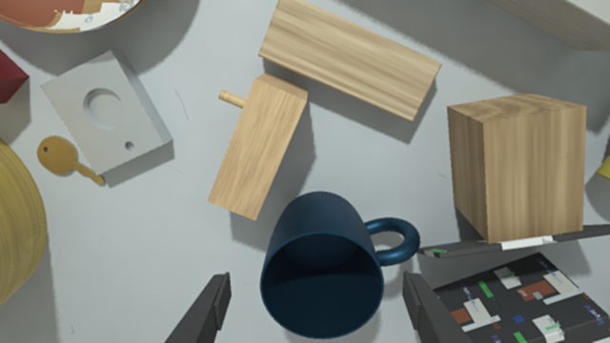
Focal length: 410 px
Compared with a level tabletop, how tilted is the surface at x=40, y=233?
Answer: about 86 deg
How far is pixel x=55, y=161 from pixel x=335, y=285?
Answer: about 8.6 inches
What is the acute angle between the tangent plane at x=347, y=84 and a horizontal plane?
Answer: about 0 deg
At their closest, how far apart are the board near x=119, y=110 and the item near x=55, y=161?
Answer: about 0.3 inches
